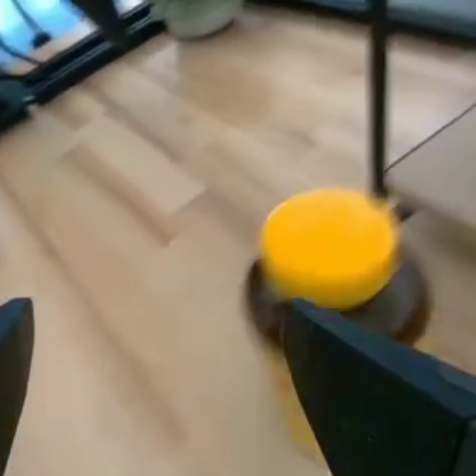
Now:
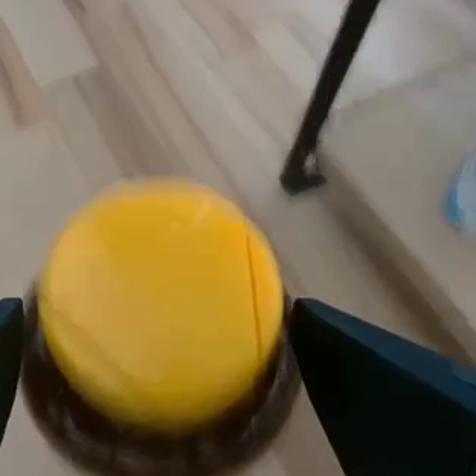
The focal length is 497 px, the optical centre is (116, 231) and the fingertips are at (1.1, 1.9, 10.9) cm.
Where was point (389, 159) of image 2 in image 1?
[445, 178]
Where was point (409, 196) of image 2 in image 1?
[470, 197]
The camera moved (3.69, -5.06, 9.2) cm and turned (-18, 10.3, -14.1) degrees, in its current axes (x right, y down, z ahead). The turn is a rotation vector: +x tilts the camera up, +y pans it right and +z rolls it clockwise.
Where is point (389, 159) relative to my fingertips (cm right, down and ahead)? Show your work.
Same point in image 1: (445, 178)
Lens distortion: small
Corrected for the turn = (445, 178) rotated by (18, -10.3, 14.1) degrees = (365, 96)
Parallax in y = 96 − 159 = -63 px
Pixels from centre = 96 − 231 = -135 px
Depth = (focal length × move down − pixels from centre × move ahead) / parallax = (497 × (-5.06) − (-135) × 9.2) / (-63) = (-2514.82 − (-1242)) / (-63) = -1272.82 / (-63) = 20.2 cm
Right of the camera = (x − centre x) × depth / focal length = (389 − 116) × 20.2 / 497 = 11.1 cm
Down from the camera = (y − centre y) × depth / focal length = (159 − 231) × 20.2 / 497 = -2.9 cm
Offset = (right, down, depth) − fingertips = (11.1, -2.9, 20.2) − (1.1, 1.9, 10.9) = (10.0, -4.8, 9.3) cm
Between the fingers? no
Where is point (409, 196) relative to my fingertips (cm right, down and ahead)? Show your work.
Same point in image 1: (470, 197)
Lens distortion: small
Corrected for the turn = (470, 197) rotated by (18, -10.3, 14.1) degrees = (378, 120)
Parallax in y = 120 − 196 = -76 px
Pixels from centre = 120 − 231 = -111 px
Depth = (focal length × move down − pixels from centre × move ahead) / parallax = (497 × (-5.06) − (-111) × 9.2) / (-76) = (-2514.82 − (-1021.2)) / (-76) = -1493.62 / (-76) = 19.7 cm
Right of the camera = (x − centre x) × depth / focal length = (409 − 116) × 19.7 / 497 = 11.6 cm
Down from the camera = (y − centre y) × depth / focal length = (196 − 231) × 19.7 / 497 = -1.4 cm
Offset = (right, down, depth) − fingertips = (11.6, -1.4, 19.7) − (1.1, 1.9, 10.9) = (10.5, -3.3, 8.8) cm
Between the fingers? no
